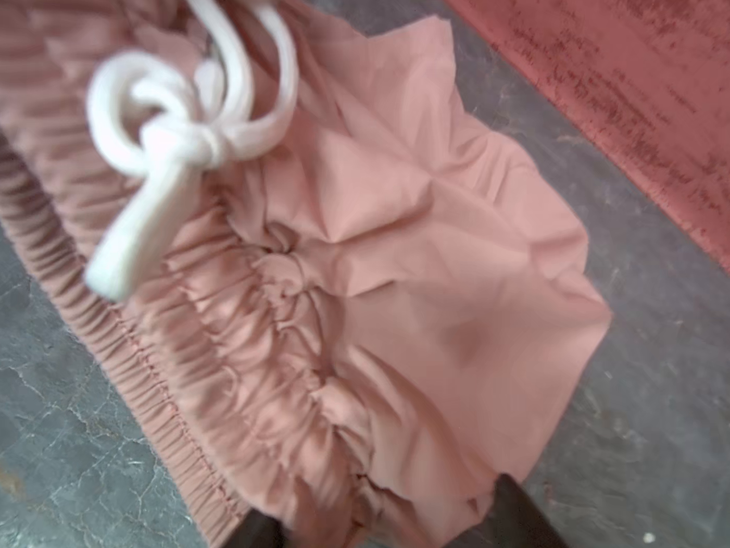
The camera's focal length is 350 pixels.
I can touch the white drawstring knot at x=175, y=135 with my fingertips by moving 1.7 inches left, 3.3 inches up and 0.8 inches forward.
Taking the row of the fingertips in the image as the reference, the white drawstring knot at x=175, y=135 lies above it.
